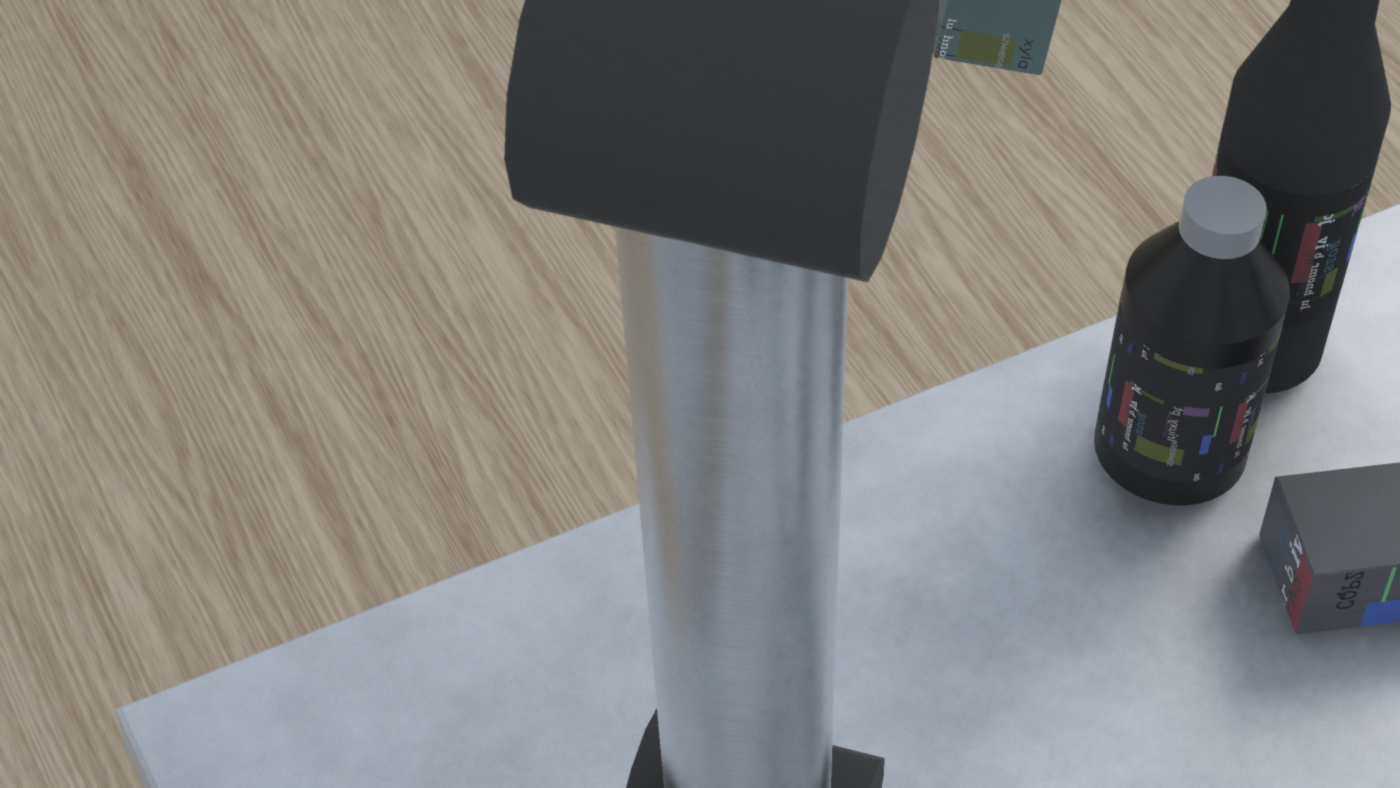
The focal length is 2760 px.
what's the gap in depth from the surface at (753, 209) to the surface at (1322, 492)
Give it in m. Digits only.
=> 0.52
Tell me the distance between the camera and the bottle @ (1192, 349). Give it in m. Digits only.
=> 1.02
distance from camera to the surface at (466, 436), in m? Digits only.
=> 2.16
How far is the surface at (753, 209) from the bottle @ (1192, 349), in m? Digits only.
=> 0.52
